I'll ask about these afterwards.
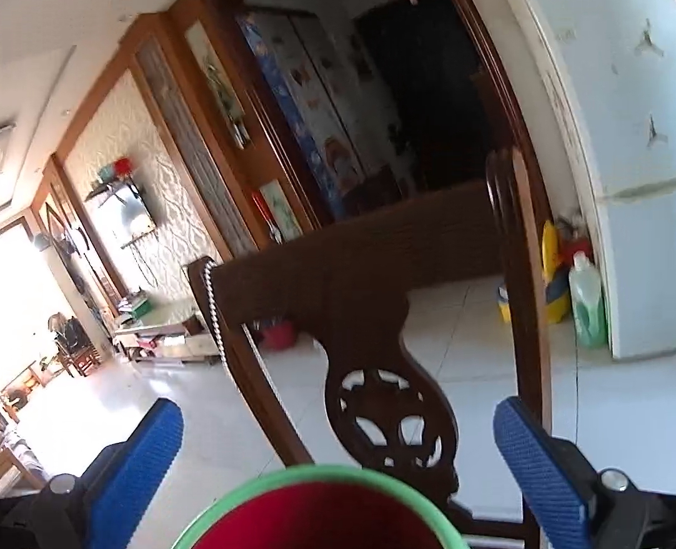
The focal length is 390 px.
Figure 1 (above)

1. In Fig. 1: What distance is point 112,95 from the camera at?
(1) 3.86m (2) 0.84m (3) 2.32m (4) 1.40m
3
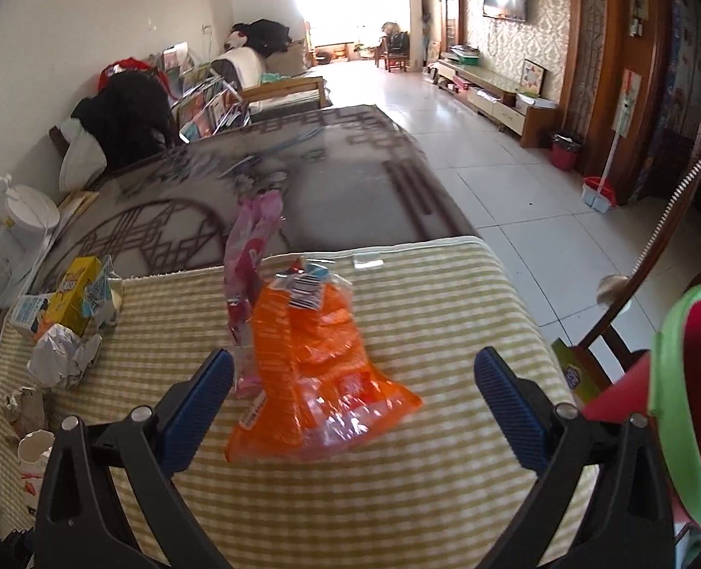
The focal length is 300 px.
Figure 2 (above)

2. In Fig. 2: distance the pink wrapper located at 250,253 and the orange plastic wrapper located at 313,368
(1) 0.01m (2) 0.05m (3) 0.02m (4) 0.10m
4
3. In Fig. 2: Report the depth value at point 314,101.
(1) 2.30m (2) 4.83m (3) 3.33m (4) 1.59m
4
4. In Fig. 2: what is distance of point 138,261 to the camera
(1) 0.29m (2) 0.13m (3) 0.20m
1
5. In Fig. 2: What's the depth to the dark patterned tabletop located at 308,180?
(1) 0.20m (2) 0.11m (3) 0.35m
3
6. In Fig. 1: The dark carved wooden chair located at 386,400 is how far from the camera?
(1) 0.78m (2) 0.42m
2
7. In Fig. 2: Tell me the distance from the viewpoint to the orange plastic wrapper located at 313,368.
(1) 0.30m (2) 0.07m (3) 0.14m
3
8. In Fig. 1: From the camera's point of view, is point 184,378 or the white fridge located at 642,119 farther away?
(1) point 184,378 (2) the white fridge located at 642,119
1
